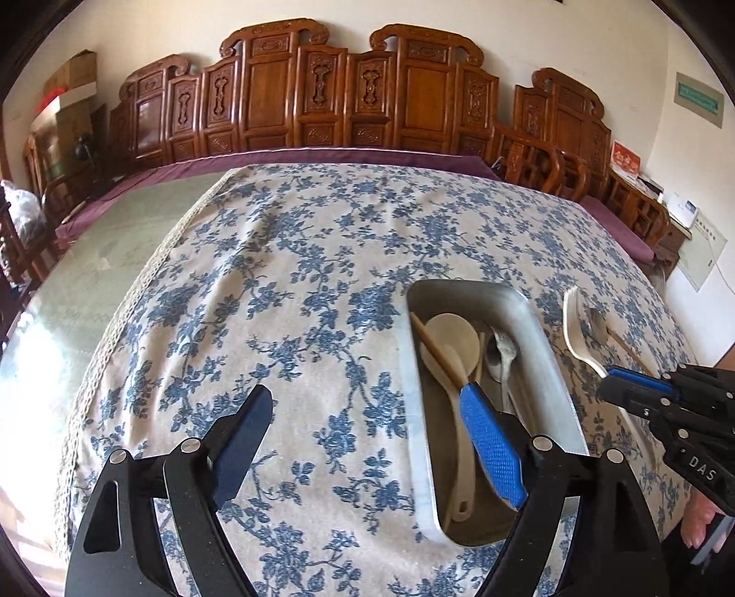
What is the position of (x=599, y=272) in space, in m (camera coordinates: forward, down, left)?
(0.389, -0.074, -0.429)

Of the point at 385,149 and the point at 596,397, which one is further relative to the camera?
the point at 385,149

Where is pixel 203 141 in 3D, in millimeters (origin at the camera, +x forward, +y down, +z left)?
(1016, -831, 797)

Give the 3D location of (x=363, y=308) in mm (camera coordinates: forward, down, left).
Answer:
(288, -4, 4)

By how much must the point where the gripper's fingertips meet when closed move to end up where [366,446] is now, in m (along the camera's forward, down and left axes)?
(0.064, 0.065, 0.000)

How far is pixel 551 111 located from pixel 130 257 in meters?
1.720

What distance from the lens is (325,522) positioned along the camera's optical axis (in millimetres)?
152

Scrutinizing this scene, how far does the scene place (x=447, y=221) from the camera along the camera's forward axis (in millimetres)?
432

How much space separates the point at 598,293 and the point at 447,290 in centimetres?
31.8

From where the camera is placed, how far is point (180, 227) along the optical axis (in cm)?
38.1

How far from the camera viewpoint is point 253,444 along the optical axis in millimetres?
91

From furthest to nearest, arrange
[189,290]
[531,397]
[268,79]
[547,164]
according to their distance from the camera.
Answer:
1. [268,79]
2. [547,164]
3. [189,290]
4. [531,397]

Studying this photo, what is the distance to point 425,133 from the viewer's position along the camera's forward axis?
106.1 centimetres

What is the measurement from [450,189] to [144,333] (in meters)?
0.578

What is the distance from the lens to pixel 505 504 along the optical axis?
160mm

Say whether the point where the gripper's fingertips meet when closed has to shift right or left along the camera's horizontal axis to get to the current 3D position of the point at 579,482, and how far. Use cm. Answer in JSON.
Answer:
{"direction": "right", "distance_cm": 6.4}

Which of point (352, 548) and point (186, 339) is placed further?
point (186, 339)

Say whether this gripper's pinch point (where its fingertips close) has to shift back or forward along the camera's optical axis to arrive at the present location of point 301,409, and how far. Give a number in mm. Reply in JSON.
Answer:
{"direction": "forward", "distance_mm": 81}

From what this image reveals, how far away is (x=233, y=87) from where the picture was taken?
2.906 feet

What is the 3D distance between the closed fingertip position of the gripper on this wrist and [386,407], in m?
0.097

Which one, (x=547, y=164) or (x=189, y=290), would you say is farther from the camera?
(x=547, y=164)

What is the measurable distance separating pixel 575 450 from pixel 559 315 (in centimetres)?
20.7

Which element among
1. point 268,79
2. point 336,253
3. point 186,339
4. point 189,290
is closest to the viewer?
point 186,339

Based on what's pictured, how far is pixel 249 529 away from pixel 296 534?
3.4 cm

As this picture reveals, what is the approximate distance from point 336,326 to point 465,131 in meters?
1.240

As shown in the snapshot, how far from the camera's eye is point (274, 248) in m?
0.348

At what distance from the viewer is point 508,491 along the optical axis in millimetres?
65
